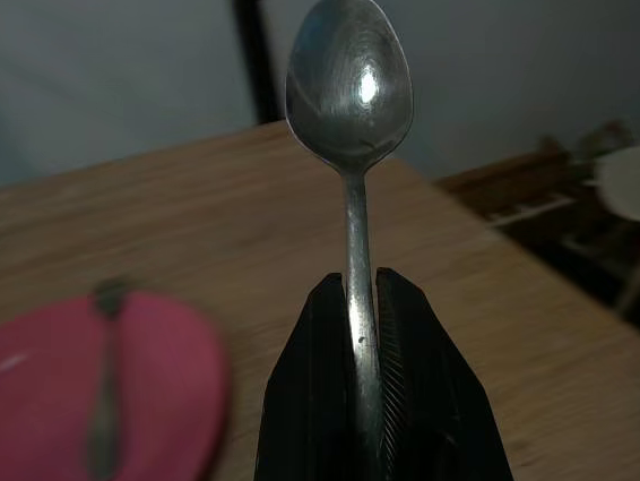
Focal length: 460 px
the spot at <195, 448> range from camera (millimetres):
202
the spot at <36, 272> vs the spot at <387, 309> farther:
spot at <36, 272>
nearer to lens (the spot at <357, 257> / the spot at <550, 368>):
spot at <357, 257>
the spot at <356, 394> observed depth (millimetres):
80
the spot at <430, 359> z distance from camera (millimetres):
76
